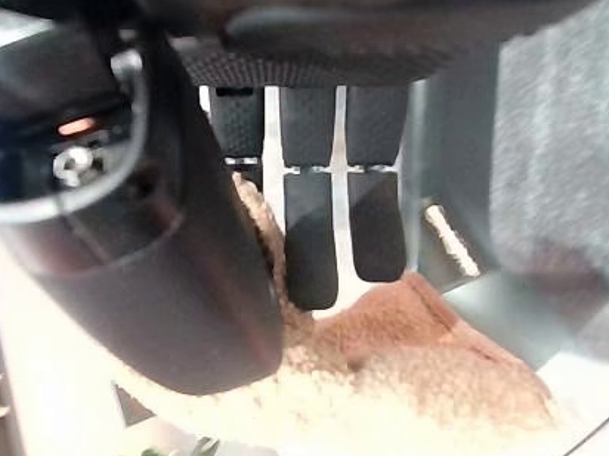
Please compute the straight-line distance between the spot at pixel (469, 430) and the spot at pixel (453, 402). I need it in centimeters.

0.8 centimeters

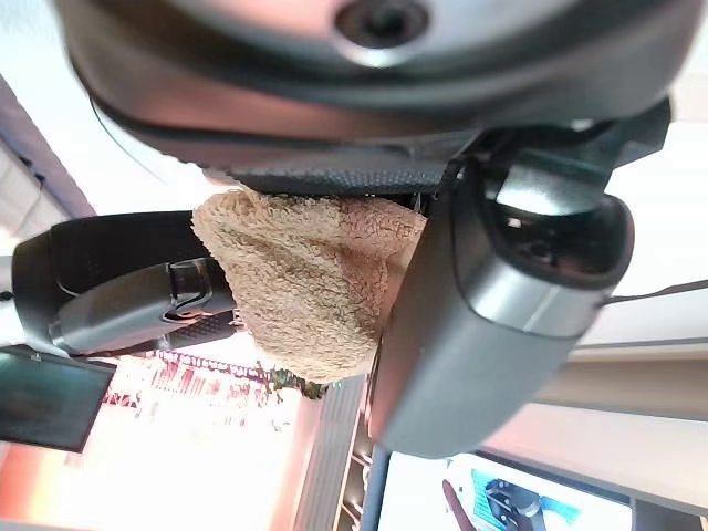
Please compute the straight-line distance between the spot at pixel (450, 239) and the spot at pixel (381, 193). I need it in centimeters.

4.0 centimeters

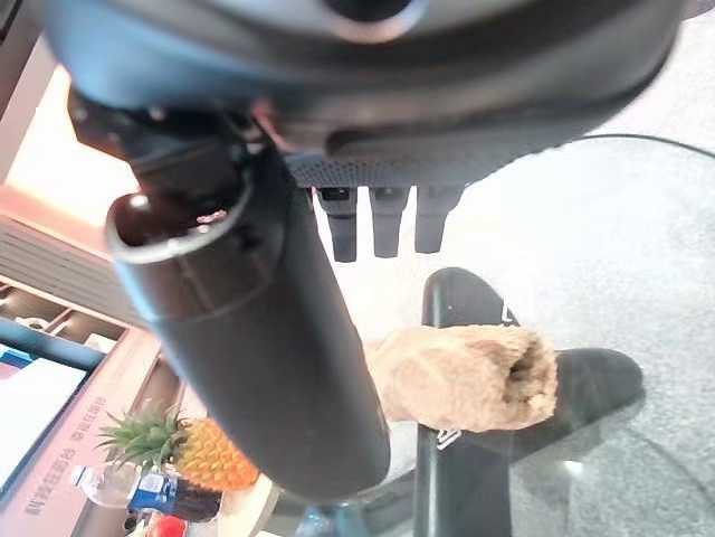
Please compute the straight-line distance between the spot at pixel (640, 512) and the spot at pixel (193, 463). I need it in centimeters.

56.9 centimeters

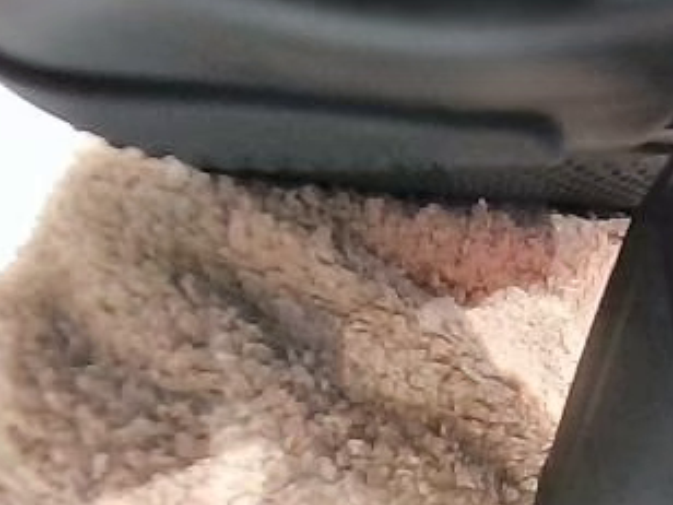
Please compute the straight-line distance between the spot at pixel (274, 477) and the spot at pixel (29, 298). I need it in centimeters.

3.8 centimeters

